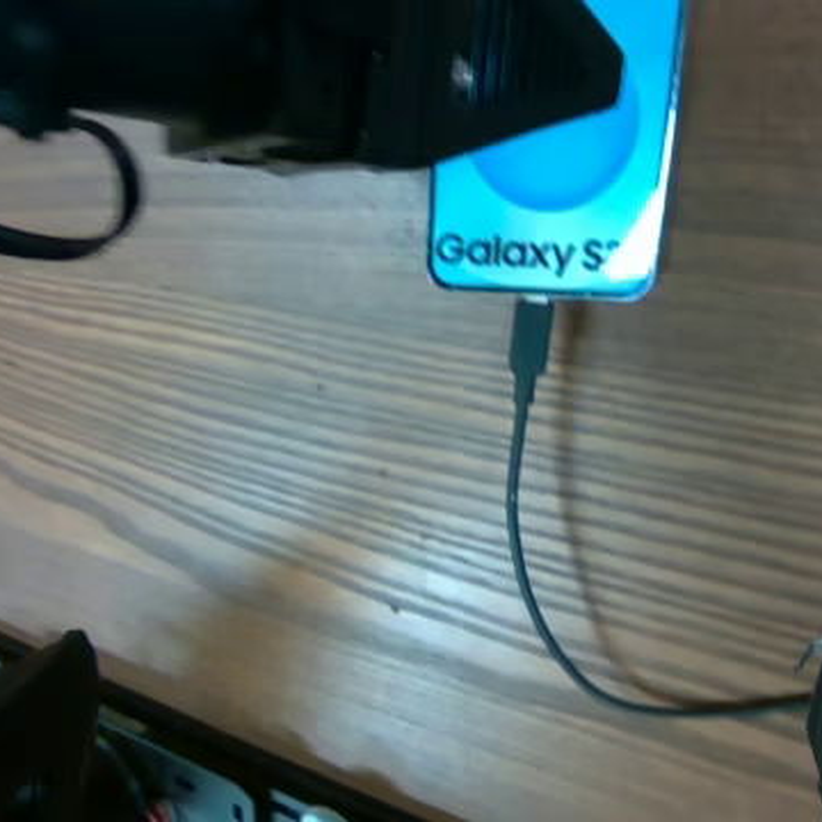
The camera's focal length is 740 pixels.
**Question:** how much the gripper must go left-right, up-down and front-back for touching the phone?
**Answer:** 2.7 centimeters to the right / 3.4 centimeters up / 16.2 centimeters forward

